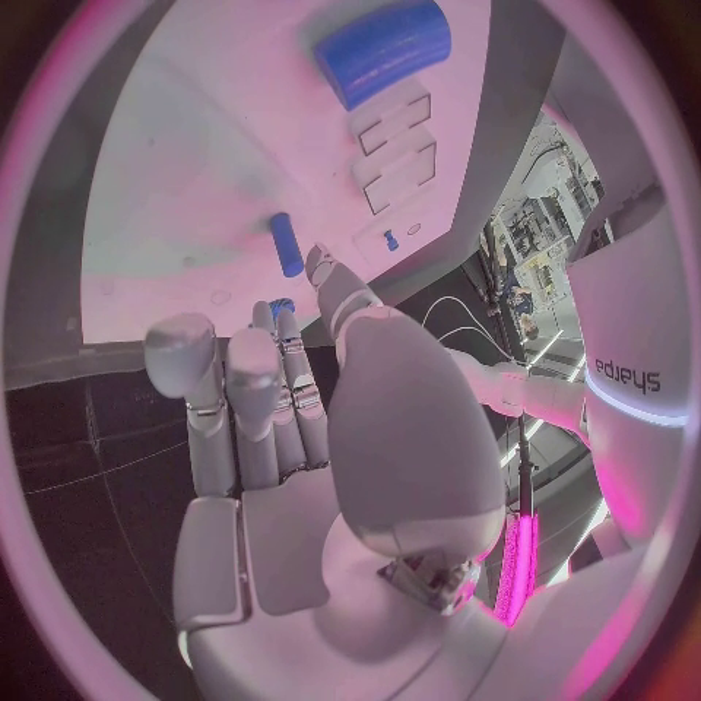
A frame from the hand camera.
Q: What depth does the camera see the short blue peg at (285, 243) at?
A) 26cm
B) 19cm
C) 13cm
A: C
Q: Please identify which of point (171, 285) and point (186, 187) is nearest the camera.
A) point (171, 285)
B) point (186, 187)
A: B
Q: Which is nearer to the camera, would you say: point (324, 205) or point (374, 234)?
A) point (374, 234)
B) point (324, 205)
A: B
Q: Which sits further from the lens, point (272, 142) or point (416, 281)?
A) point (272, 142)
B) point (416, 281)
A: B
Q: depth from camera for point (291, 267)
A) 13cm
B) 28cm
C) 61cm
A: A
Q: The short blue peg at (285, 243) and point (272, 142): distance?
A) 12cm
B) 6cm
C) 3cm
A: B
